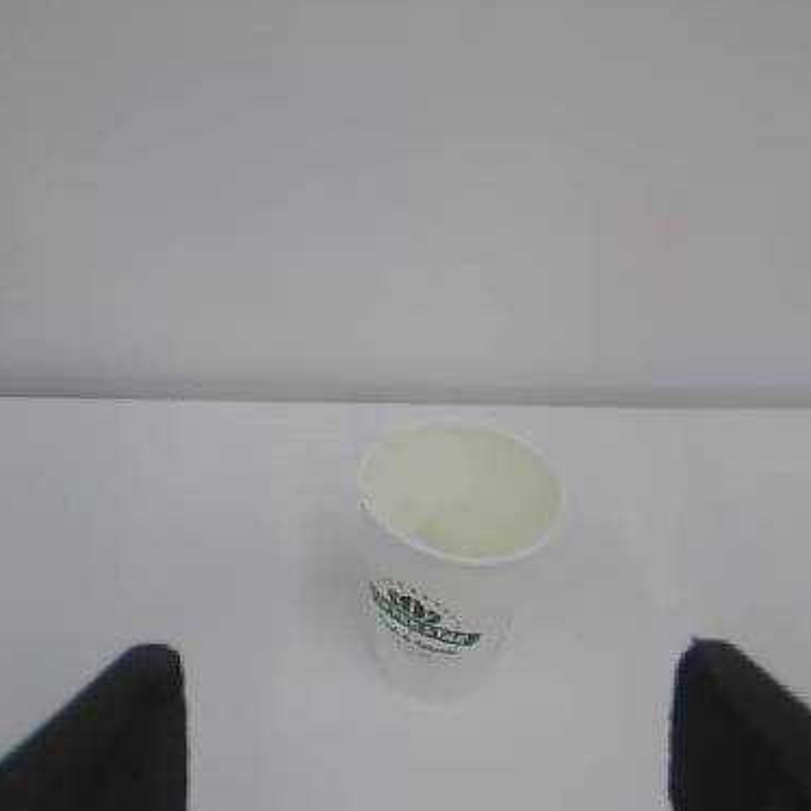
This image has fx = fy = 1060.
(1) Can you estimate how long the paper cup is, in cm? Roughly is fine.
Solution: roughly 13 cm
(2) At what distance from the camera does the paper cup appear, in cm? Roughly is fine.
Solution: roughly 50 cm
